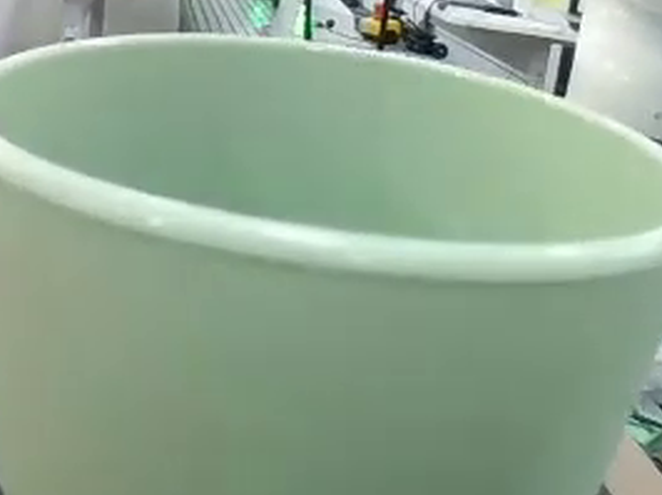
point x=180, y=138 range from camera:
12.2 cm
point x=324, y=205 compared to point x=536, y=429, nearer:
point x=536, y=429
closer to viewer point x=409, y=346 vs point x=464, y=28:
point x=409, y=346
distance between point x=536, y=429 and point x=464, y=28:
218.8 cm
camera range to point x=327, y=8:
214.0 cm
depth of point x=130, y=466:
7.0 cm
